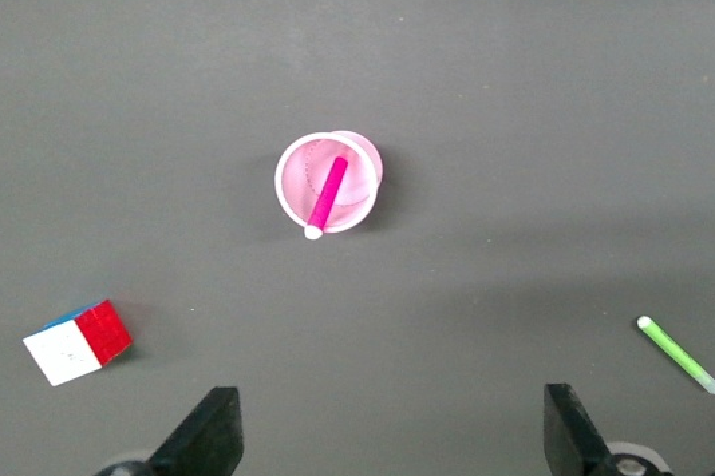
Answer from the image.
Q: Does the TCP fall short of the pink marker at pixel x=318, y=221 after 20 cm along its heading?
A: yes
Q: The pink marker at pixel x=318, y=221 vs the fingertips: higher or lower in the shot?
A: The pink marker at pixel x=318, y=221 is higher in the shot.
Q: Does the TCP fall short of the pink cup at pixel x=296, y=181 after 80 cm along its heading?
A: no
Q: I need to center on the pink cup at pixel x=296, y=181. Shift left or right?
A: The answer is left.
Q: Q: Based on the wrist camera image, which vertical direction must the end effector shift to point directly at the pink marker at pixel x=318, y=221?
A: Head up to aim at the pink marker at pixel x=318, y=221.
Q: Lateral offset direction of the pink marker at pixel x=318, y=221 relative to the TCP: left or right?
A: Easy: left.
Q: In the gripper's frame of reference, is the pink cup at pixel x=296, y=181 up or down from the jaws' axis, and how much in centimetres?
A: Looks like 7.3 cm up.
